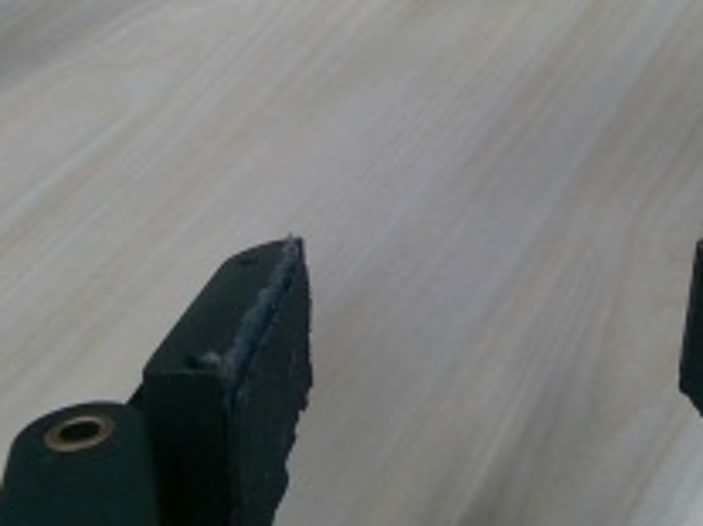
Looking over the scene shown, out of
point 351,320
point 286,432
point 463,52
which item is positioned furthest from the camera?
point 463,52

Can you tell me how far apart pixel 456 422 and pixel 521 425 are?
0.047 feet

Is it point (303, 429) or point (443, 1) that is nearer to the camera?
point (303, 429)

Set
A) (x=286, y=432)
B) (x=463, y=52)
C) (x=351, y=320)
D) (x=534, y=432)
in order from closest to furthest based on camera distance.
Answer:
(x=286, y=432) → (x=534, y=432) → (x=351, y=320) → (x=463, y=52)

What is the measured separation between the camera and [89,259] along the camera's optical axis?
7.79 inches

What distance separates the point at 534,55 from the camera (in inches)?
8.99

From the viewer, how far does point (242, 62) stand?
235mm

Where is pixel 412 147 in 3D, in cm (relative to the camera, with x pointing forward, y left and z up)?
(21.0, -1.8, 3.3)

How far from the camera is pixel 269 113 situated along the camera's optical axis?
8.76 inches

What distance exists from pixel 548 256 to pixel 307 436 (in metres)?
0.075

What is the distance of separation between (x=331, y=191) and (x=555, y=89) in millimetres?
77

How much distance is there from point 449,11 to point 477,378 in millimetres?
133

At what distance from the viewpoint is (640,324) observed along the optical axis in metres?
0.174

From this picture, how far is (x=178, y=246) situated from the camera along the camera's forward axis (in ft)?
0.649

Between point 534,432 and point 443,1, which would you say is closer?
point 534,432

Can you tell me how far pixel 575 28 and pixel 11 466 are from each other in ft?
0.715

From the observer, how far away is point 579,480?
0.508 ft

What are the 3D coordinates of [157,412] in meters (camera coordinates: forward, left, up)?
(0.073, 0.018, -0.014)

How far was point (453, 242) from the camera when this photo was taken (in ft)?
0.628

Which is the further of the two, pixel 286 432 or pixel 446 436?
pixel 446 436

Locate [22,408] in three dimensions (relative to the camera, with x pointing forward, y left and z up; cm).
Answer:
(17.6, 7.4, -3.3)

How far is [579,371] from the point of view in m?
0.168
